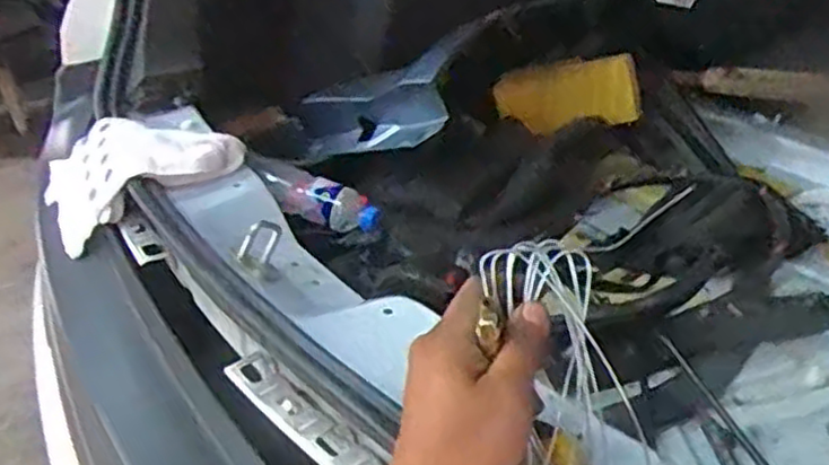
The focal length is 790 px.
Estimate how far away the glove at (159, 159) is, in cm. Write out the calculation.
Opposite edges: (61, 241), (240, 141)
Physical size ≈ 24.0 cm
Size in pixels = √((240 − 61)² + (241 − 141)²) = 205 px
Distance from the camera = focal length × physical size ÷ size in pixels = 790 × 24.0 ÷ 205 = 92.5 cm
